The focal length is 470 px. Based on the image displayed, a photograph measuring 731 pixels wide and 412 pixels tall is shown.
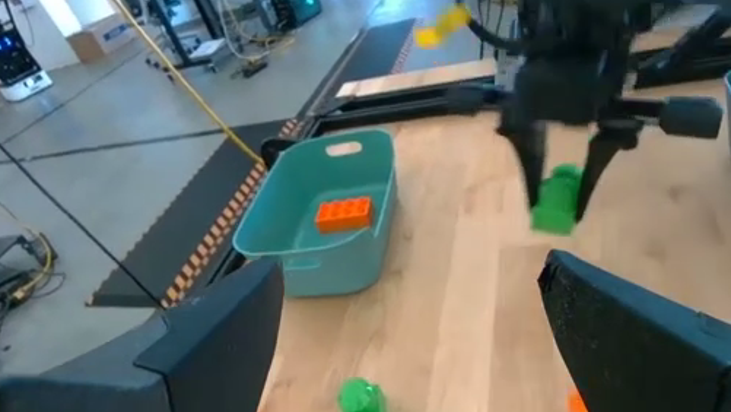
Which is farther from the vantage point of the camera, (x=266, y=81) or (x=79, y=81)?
(x=79, y=81)

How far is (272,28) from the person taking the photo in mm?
4906

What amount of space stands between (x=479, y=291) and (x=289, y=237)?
23.7 centimetres

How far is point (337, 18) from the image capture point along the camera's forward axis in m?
4.695

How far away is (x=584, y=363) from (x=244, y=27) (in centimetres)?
549.1

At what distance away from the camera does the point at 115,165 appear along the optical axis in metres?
3.363

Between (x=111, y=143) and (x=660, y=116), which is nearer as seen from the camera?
(x=660, y=116)

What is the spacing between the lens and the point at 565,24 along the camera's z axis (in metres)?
0.278

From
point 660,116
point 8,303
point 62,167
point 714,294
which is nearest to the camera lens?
point 660,116

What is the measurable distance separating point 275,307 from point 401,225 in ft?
1.467

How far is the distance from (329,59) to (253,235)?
353.1 centimetres

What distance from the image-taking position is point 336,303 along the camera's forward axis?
476 millimetres

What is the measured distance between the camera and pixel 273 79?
3825 millimetres

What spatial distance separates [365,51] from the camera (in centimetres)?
367.1

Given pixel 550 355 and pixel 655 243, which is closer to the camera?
pixel 550 355

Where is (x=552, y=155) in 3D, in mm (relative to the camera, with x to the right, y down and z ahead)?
(222, -60, 559)

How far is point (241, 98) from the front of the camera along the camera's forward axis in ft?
12.149

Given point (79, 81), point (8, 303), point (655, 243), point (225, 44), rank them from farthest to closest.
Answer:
point (79, 81) → point (225, 44) → point (8, 303) → point (655, 243)

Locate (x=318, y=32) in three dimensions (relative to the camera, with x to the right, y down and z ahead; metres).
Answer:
(-0.445, -1.645, 4.474)

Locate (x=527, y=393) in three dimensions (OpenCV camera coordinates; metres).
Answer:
(0.119, 0.138, 0.346)

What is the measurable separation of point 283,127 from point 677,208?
2.734m

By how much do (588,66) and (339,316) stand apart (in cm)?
30.9

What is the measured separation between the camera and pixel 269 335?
0.314ft
